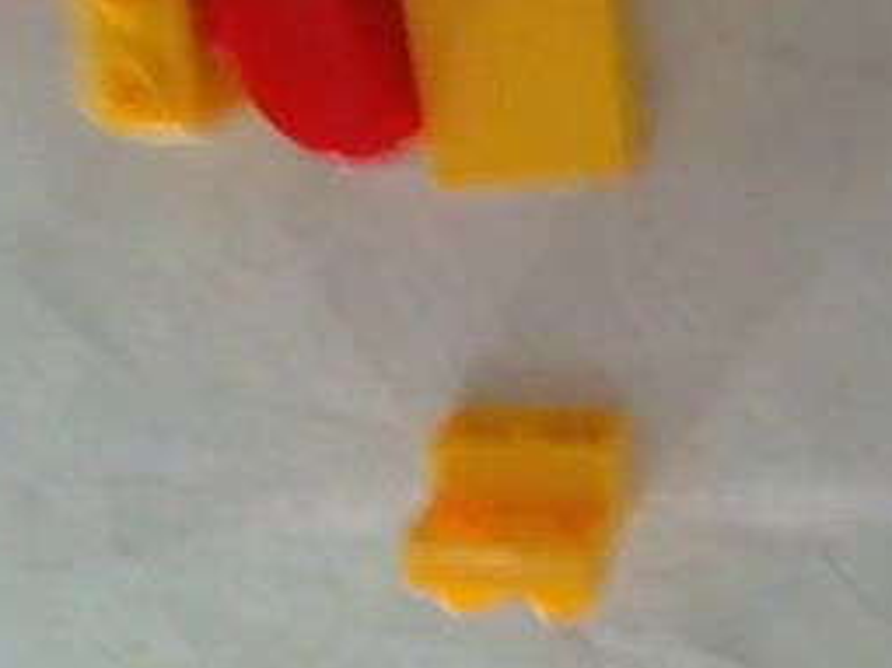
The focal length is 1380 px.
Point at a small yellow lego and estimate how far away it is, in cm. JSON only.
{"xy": [519, 505], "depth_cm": 22.6}
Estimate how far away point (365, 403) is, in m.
0.25
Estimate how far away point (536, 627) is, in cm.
25.2
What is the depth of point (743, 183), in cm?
21.7
